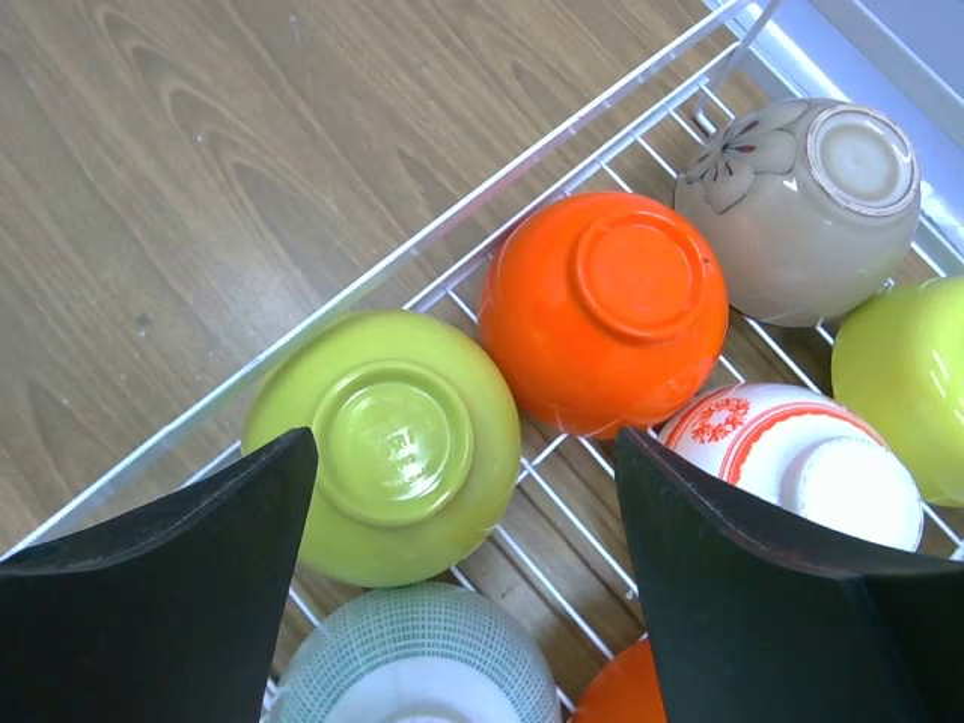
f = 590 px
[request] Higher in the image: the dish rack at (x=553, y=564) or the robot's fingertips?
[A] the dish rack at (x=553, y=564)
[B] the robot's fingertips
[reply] B
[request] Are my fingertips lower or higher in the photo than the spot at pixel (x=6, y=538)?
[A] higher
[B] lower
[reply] A
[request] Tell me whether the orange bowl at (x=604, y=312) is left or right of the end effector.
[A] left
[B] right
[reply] B
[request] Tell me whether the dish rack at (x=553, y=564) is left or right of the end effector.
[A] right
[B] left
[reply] A
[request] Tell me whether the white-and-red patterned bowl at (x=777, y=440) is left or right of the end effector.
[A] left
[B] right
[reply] B
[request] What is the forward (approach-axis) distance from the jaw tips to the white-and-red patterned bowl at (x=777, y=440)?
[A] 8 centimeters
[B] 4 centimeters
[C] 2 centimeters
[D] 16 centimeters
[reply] B
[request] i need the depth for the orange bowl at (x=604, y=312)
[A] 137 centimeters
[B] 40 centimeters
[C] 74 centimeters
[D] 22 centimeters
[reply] D
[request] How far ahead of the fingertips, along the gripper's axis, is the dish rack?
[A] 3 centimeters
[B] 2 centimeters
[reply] A
